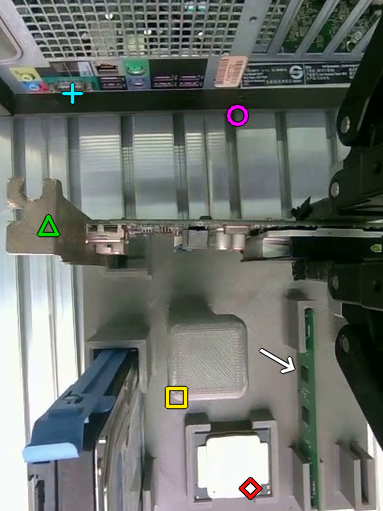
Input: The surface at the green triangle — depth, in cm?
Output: approx. 11.0cm
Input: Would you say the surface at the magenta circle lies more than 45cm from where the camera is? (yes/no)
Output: no
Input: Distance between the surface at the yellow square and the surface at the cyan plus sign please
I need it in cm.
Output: approx. 21.7cm
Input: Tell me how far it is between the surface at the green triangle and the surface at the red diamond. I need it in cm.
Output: approx. 23.5cm
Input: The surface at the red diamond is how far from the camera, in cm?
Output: approx. 25.1cm
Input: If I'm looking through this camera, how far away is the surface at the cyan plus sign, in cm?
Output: approx. 25.3cm
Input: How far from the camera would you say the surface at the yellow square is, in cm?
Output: approx. 13.1cm
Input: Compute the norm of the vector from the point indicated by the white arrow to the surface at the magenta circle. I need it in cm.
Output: approx. 19.5cm
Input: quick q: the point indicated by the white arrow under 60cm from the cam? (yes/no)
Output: yes
